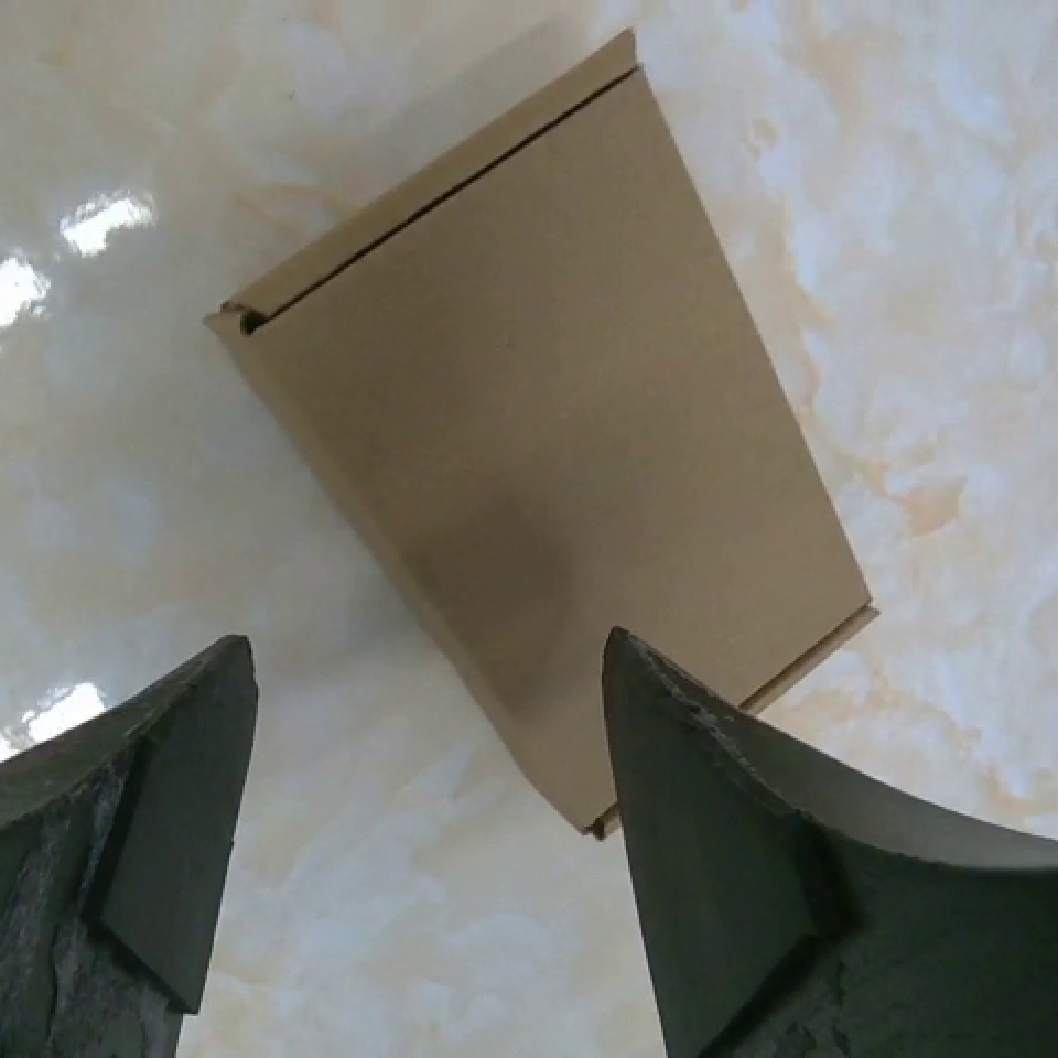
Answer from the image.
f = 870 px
[request] Estimate the box's real width, not how big it looks in the image. Measure in inches. Just the number.
[reply] 3.2
